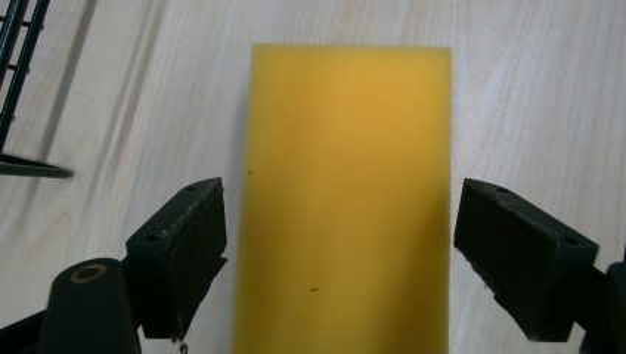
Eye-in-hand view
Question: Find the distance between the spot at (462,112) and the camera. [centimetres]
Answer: Approx. 14.0 centimetres

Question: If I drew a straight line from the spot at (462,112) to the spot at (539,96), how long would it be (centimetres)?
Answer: Approx. 3.4 centimetres

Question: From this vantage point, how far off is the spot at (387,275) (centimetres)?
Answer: Approx. 10.2 centimetres

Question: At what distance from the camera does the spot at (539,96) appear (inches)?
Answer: Approx. 5.5 inches

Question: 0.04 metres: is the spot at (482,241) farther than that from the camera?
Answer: Yes

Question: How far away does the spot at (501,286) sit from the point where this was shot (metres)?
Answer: Approx. 0.080 metres

